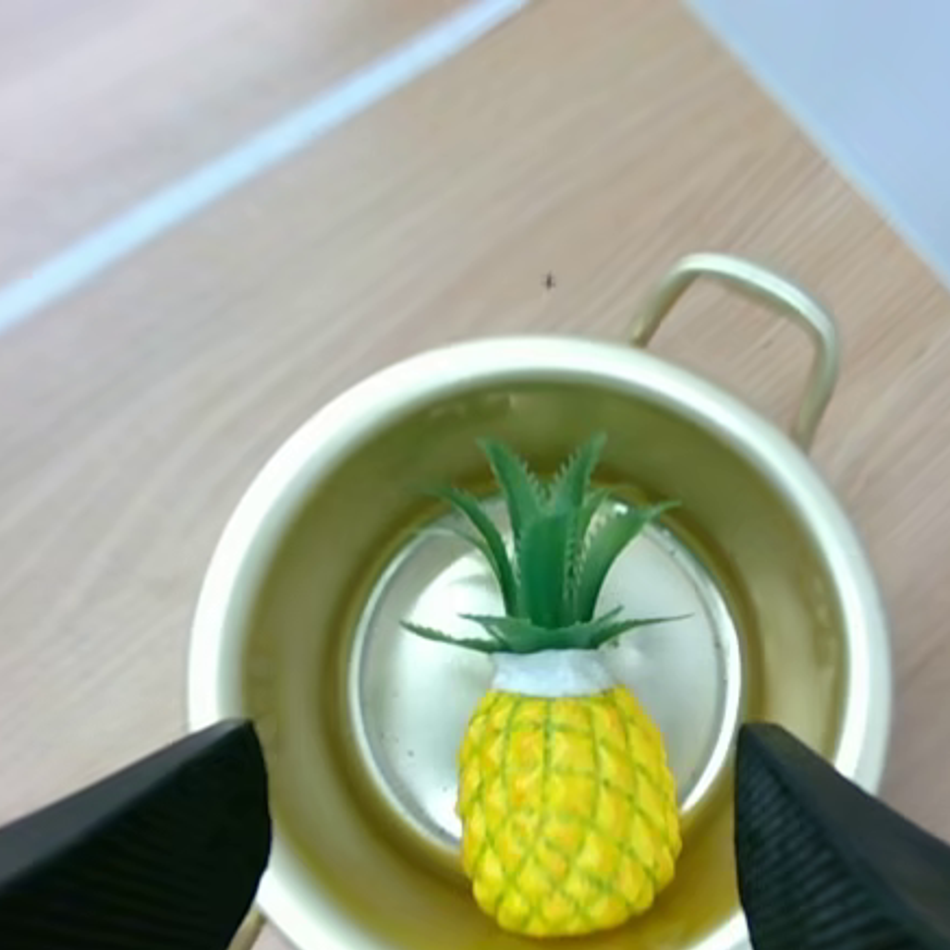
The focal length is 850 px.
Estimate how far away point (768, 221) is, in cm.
31.1
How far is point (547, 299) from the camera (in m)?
0.30
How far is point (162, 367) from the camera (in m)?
0.29
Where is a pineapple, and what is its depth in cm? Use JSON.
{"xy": [569, 794], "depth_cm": 20.8}
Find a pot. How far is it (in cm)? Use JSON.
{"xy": [336, 550], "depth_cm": 23.2}
